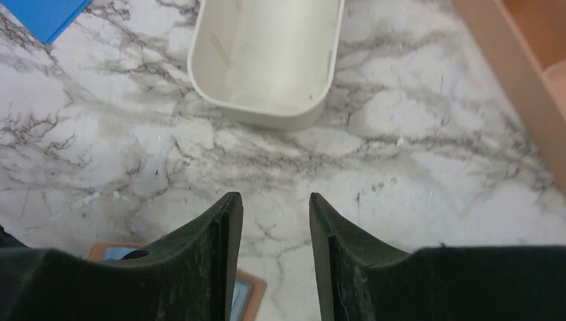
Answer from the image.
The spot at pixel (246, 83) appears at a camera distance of 11.1 inches.
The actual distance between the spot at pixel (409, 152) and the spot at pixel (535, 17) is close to 5.7 inches.
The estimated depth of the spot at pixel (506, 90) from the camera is 10.2 inches.
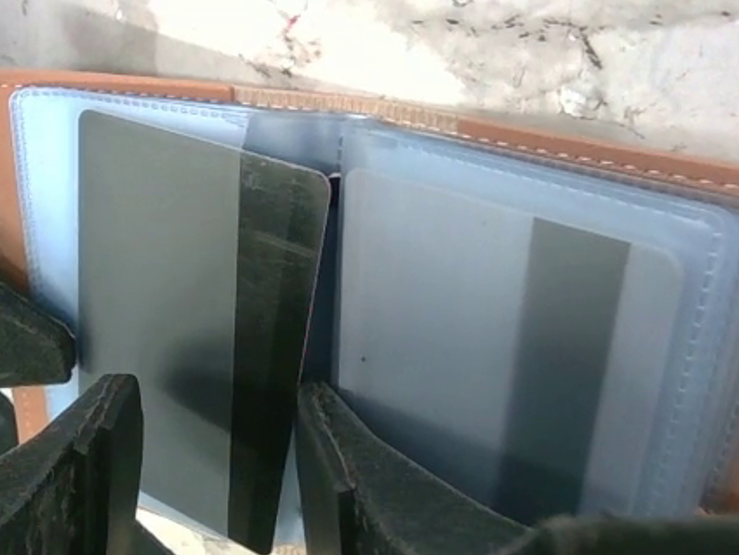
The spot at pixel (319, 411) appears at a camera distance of 4.7 inches.
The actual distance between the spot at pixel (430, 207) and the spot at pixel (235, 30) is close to 2.3 inches.
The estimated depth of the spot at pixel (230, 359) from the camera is 5.6 inches.
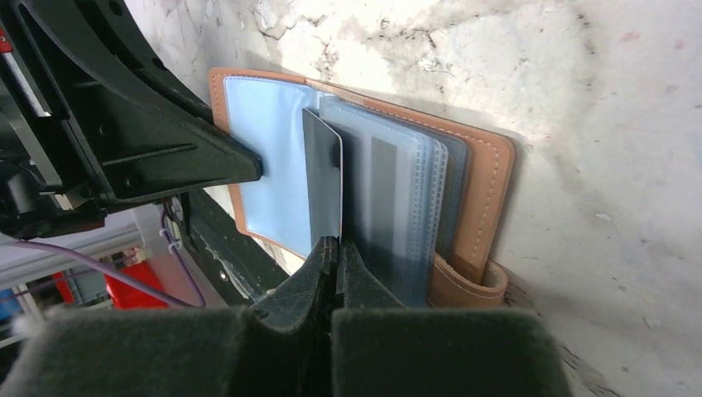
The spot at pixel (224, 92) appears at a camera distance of 7.0 inches.
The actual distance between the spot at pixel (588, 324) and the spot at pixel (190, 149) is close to 7.4 inches.
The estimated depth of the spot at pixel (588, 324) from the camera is 3.9 inches.
